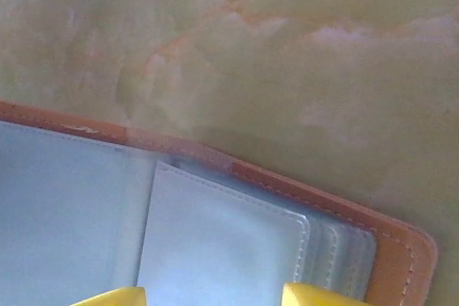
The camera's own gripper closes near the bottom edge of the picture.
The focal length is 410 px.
gripper tip distance to the holder near (47, 218): 8 centimetres.
the pale leaf near (225, 250) distance to camera: 11 centimetres.
